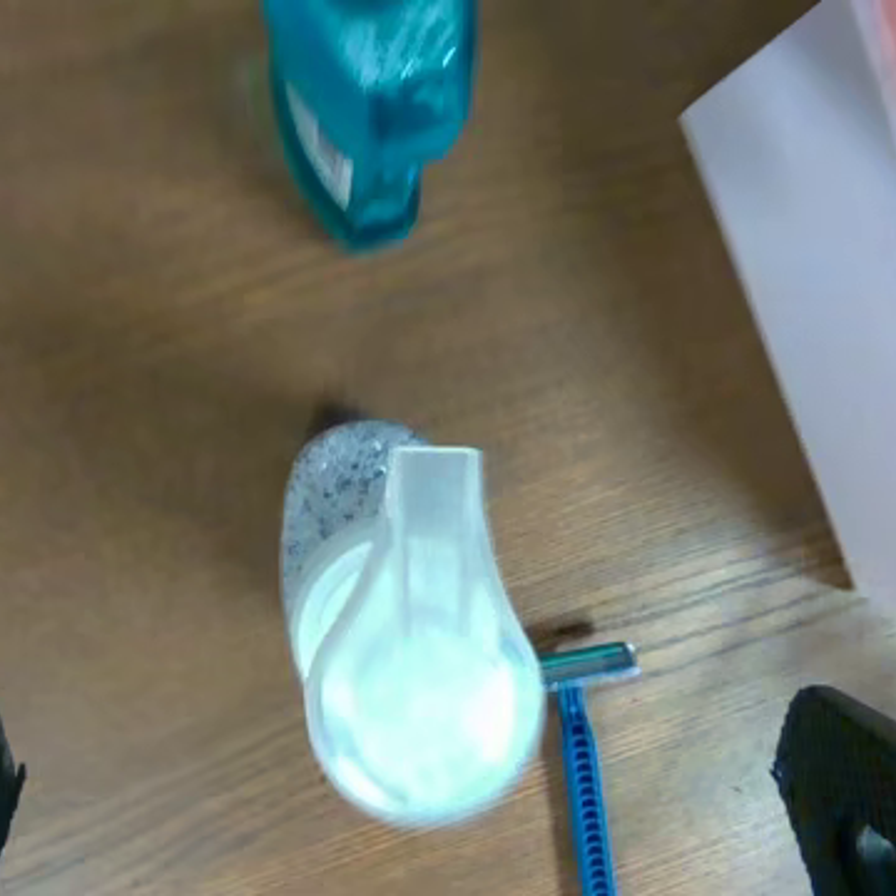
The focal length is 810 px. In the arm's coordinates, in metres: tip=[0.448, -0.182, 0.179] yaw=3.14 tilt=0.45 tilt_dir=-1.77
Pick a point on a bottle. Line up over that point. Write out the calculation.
Bottle: pixel (411, 645)
Going straight down, the gripper lands at: (385, 681)
Error right in the image ≈ 0.004 m
Error up in the image ≈ 0.005 m
Image right, in the arm's axes = (cos(yaw), sin(yaw)) = (cos(3.14), sin(3.14)) = (-1.000, 0.002)
Image up, in the arm's axes = (-sin(yaw), cos(yaw)) = (-0.002, -1.000)
Move = error right × image right + error up × image up = 0.004 × (-1.000, 0.002) + 0.005 × (-0.002, -1.000) = (-0.004, -0.005) m
Goal = tip + move = (0.448, -0.182) + (-0.004, -0.005) = (0.444, -0.187) m
Length of the move = √((-0.004)² + (-0.005)²) = 0.006 m
Lined up already (within 0.02 m)? 0.006 < 0.02, so yes
